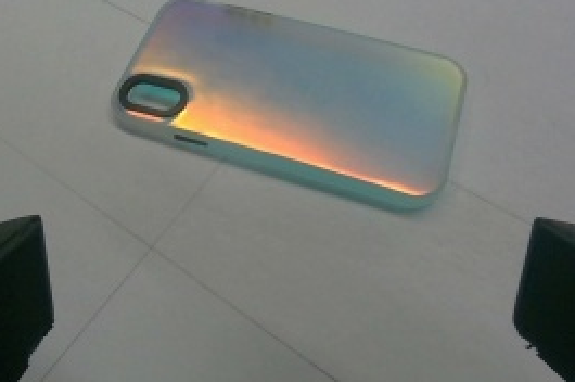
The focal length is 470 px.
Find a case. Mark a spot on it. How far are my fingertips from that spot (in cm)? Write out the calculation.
Where the fingertips would meet: at (275, 235), depth: about 11.2 cm
Case: at (294, 96), depth: about 21.3 cm
Ahead = object depth - fingertip depth = 21.3 - 11.2 = 10.1 cm
Right of the fingertips: about 1.7 cm
Down from the fingertips: about -5.7 cm
Total distance = sqrt(ahead^2 + right^2 + down^2) = sqrt(10.1^2 + 1.7^2 + (-5.7)^2) = 11.7 cm
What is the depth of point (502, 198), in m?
0.190
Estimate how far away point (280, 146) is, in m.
0.201
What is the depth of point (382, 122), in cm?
20.4
